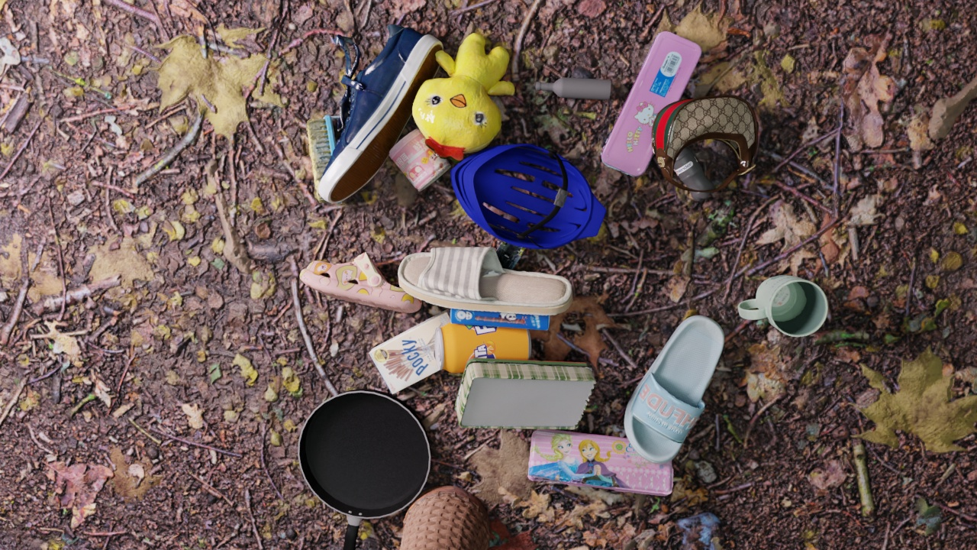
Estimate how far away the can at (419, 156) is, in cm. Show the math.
Edge pixels: (400, 139), (436, 180)
Physical size: about 8.4 cm
Apparent size = sqrt((436 - 400)^2 + (180 - 139)^2) = 55 px
Focal length: about 700 px
Distance = focal length * physical size / apparent size = 700 * 8.4 / 55 = 106.9 cm
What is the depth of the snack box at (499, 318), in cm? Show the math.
Edge pixels: (449, 316), (549, 323)
Physical size: about 15.7 cm
Apparent size = sqrt((549 - 449)^2 + (323 - 316)^2) = 100 px
Distance = focal length * physical size / apparent size = 700 * 15.7 / 100 = 109.9 cm
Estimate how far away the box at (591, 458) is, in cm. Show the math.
Edge pixels: (529, 453), (673, 470)
Physical size: about 23.8 cm
Apparent size = sqrt((673 - 529)^2 + (470 - 453)^2) = 145 px
Distance = focal length * physical size / apparent size = 700 * 23.8 / 145 = 114.9 cm
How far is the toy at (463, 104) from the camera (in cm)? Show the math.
Edge pixels: (496, 46), (443, 157)
Physical size: about 18.4 cm
Apparent size = sqrt((496 - 443)^2 + (157 - 46)^2) = 123 px
Distance = focal length * physical size / apparent size = 700 * 18.4 / 123 = 104.7 cm
